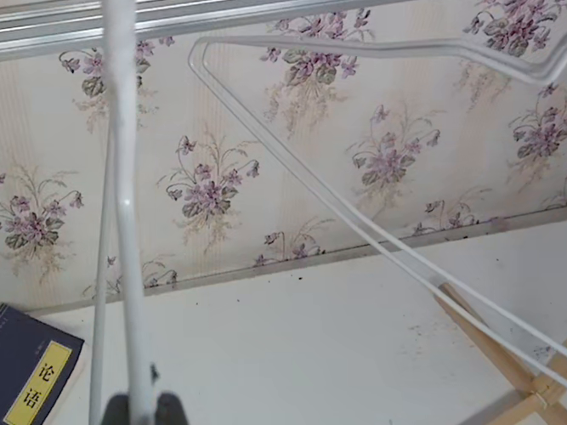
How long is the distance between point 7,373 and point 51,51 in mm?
354

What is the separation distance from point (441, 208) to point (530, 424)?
262mm

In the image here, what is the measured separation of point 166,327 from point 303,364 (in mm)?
160

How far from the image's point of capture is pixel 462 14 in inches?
25.38

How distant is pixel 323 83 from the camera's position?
64.3cm

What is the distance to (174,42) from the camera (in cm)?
53.5

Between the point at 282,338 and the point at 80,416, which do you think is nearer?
the point at 80,416

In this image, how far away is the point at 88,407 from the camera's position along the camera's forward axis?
0.63 meters

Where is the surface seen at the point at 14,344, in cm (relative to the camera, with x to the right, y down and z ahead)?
(-31.2, 14.4, 64.4)

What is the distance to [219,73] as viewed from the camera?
0.58 meters

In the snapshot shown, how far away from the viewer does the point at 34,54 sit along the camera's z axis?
452 millimetres

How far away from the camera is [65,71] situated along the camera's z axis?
50.9 cm

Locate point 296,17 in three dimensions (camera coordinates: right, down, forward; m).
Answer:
(0.011, -0.184, 0.571)

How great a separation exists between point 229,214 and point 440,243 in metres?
0.30

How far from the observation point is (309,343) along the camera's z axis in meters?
0.73

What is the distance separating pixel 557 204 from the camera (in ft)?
3.15

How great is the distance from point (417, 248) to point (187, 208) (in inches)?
12.60

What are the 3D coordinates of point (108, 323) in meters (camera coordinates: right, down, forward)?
(-0.217, 0.126, 0.704)

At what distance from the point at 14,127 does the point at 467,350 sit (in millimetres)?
560
